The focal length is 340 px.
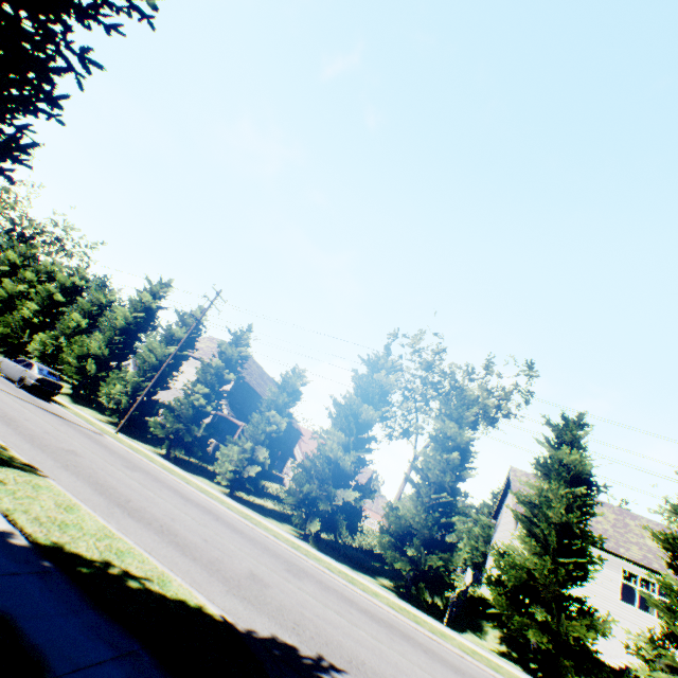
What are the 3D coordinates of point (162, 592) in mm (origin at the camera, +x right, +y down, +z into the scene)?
(-2770, 3985, 5324)

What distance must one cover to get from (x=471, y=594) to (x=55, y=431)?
23.4 metres

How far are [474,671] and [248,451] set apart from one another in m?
13.8

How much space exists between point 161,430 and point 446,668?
774 inches

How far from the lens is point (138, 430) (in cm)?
2634

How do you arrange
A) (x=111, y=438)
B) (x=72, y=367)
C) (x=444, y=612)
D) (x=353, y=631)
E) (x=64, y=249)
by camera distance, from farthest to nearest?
1. (x=64, y=249)
2. (x=72, y=367)
3. (x=111, y=438)
4. (x=444, y=612)
5. (x=353, y=631)

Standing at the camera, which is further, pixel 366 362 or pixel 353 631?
pixel 366 362

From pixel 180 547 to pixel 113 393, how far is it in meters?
19.8

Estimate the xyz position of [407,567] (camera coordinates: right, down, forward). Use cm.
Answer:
(312, 1042, 1547)

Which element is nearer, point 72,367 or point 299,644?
point 299,644

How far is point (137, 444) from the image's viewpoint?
2136 centimetres

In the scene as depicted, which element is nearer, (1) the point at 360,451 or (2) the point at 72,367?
(1) the point at 360,451

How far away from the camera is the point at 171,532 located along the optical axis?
869 cm

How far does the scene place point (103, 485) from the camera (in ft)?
31.7

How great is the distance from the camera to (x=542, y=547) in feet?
51.8

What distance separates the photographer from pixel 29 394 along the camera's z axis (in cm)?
1970

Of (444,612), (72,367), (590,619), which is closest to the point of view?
(590,619)

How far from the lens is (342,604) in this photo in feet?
33.2

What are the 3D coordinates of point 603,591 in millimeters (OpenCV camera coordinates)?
(17007, 16257, 21812)

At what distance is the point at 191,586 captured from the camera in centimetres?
603

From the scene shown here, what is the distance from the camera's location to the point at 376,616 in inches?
425

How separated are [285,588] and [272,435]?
42.9 feet

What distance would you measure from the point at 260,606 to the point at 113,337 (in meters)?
27.9
